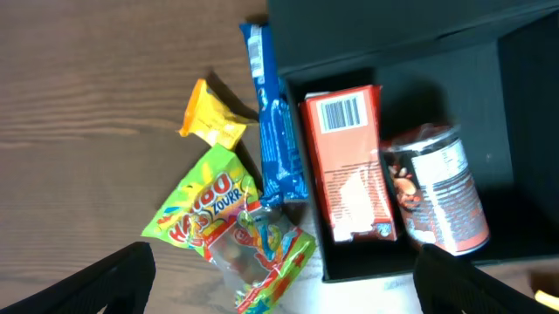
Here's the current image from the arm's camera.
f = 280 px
**Operator question: is the gummy bag near (216, 191) on the right of the gripper?**
No

**Am I closer to the yellow cracker packet near (212, 122) or to the blue packet near (282, 167)?**
The blue packet

**whats the distance to the box near (463, 65) from the gripper fingers
A rough figure will do.**
About 274 millimeters

**How far ahead along the tool axis is the gummy bag near (216, 191) from the TCP? A rough figure will do.**
About 184 millimeters

